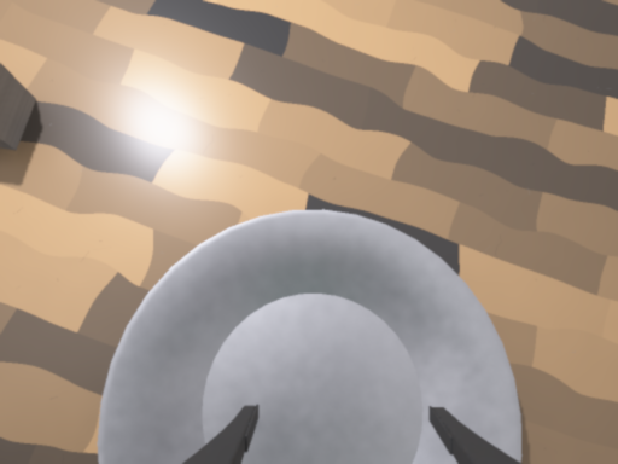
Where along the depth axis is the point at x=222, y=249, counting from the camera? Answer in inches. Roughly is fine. Maybe 8 in.
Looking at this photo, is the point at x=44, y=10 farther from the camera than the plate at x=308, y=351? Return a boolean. True
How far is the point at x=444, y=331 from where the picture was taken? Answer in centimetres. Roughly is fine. Its depth is about 20 cm.
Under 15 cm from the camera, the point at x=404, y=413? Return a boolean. False
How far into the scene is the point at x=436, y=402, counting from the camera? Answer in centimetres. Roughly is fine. 20 cm or so.
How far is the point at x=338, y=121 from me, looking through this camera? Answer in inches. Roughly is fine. I'd estimate 10 in.
